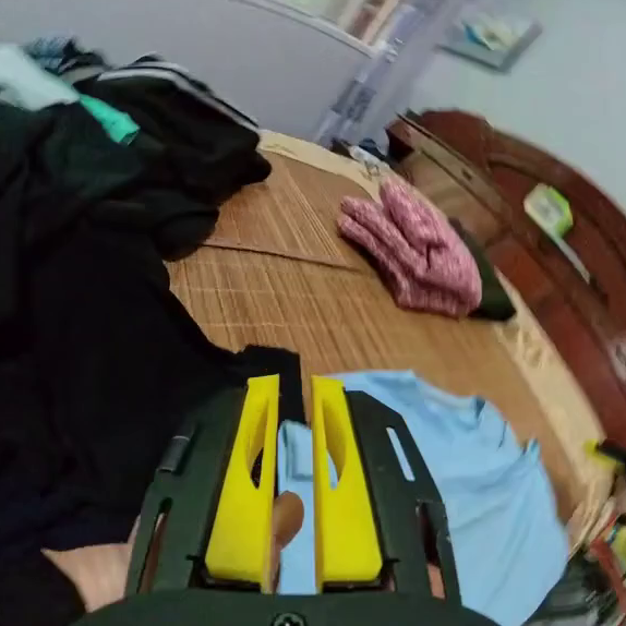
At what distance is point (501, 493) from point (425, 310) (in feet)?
1.500

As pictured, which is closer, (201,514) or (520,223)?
(201,514)

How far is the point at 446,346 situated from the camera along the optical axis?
68.7cm

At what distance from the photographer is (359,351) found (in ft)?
1.686

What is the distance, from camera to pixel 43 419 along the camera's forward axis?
16.4cm

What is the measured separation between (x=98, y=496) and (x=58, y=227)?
217 millimetres

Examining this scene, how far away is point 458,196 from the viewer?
1313 millimetres

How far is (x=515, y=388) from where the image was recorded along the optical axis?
0.740 meters

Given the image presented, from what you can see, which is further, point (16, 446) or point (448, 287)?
point (448, 287)

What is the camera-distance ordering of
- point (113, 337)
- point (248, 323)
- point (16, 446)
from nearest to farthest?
1. point (16, 446)
2. point (113, 337)
3. point (248, 323)

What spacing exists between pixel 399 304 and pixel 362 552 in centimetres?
66.0

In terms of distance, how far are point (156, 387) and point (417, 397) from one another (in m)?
0.408

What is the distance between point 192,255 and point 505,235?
119.2cm

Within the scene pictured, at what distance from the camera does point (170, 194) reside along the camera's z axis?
17.08 inches

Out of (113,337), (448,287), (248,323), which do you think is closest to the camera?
(113,337)

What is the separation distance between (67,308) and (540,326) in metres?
1.259

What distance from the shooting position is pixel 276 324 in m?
0.467

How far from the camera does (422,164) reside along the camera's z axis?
4.887ft

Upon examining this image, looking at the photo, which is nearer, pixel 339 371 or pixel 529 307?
pixel 339 371

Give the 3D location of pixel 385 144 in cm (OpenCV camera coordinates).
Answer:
(46.5, -109.3, 184.6)

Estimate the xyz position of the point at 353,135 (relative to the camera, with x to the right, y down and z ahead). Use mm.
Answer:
(298, -1265, 2042)

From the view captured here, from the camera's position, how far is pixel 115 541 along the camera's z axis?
0.182 meters

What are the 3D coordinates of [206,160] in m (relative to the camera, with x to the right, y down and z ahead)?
(-0.185, -0.287, 0.522)
